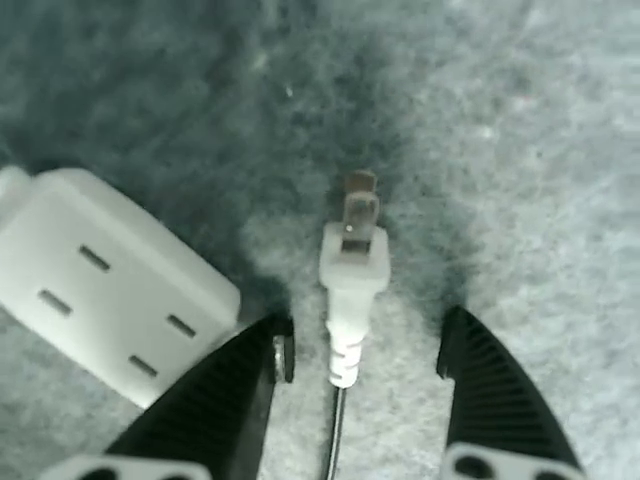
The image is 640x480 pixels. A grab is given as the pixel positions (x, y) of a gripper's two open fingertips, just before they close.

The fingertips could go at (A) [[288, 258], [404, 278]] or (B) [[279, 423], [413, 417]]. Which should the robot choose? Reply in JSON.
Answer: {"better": "A", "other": "misses"}

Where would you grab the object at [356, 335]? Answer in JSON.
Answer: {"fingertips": [[246, 239], [439, 310]]}

